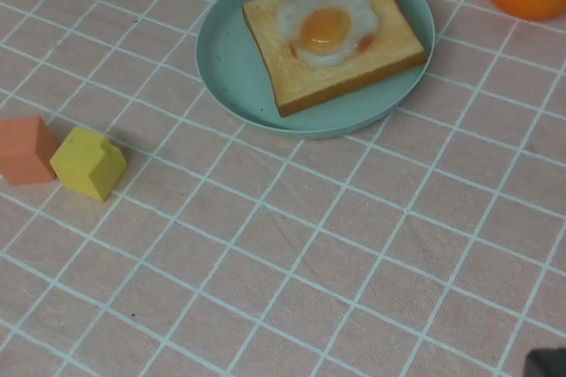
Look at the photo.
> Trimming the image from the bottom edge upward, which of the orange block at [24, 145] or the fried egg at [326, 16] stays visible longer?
the fried egg
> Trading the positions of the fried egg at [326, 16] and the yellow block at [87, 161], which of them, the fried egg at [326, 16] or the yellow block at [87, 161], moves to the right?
the yellow block
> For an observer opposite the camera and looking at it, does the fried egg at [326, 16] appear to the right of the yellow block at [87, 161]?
no
